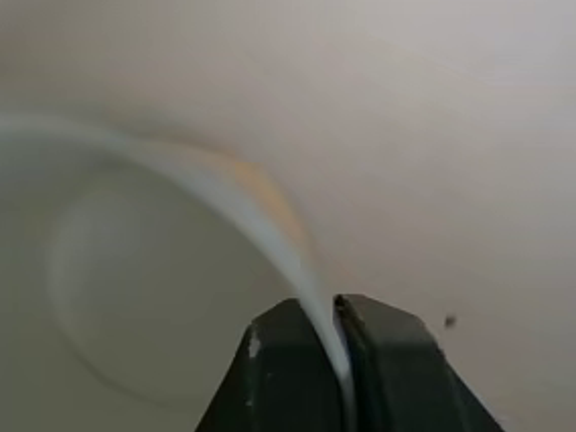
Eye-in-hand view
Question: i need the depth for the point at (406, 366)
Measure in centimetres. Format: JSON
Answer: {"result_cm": 7.3}

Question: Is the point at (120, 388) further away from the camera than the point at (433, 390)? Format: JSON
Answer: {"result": true}

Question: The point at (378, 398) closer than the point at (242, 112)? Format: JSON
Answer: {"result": true}

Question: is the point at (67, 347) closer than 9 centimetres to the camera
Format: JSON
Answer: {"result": false}

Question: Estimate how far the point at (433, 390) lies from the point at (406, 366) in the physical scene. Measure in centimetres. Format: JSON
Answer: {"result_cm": 0.3}

